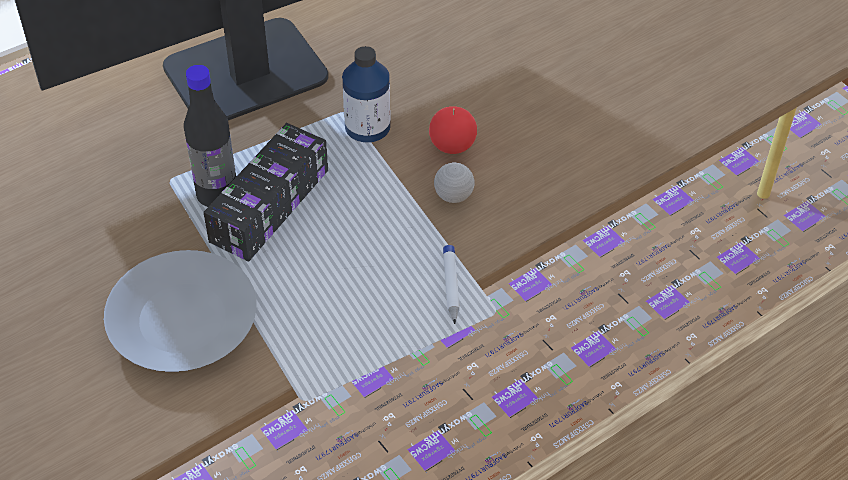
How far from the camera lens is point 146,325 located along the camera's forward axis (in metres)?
1.76

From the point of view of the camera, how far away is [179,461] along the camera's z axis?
1.65m

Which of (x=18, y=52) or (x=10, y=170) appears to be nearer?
(x=10, y=170)

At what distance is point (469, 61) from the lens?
209.4 centimetres

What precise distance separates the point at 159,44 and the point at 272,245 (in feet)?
1.15

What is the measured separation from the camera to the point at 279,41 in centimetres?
210.6

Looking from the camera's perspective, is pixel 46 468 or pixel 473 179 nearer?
pixel 46 468

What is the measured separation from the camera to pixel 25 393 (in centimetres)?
169.4

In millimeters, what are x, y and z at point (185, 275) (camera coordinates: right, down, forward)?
(-320, 48, 1807)

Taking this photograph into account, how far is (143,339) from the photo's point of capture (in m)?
1.74

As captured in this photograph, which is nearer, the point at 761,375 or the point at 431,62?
the point at 761,375

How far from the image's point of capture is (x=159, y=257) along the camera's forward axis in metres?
1.81

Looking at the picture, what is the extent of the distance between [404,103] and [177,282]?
461 mm

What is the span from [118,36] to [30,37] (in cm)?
12.7

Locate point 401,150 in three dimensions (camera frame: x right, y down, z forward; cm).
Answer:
(-3.3, -13.1, 197.0)

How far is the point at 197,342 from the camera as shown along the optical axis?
68.57 inches

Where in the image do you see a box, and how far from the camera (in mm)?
(266, 191), 1829 mm

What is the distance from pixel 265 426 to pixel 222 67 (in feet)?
2.61

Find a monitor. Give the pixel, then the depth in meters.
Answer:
(159, 24), 1.918 meters
